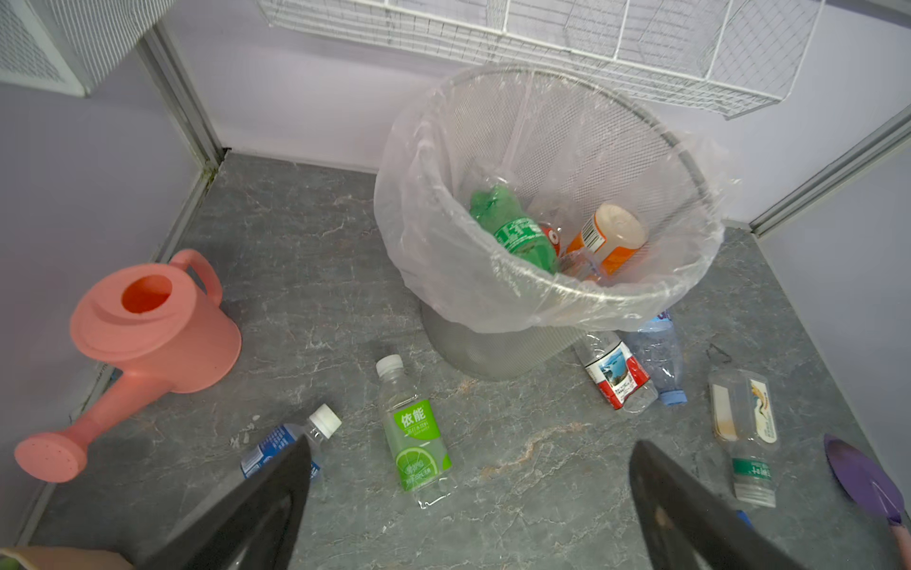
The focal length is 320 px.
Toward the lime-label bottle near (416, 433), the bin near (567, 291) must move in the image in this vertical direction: down.
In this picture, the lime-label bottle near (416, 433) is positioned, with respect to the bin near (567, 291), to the left.
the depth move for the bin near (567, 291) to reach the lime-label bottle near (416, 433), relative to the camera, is farther
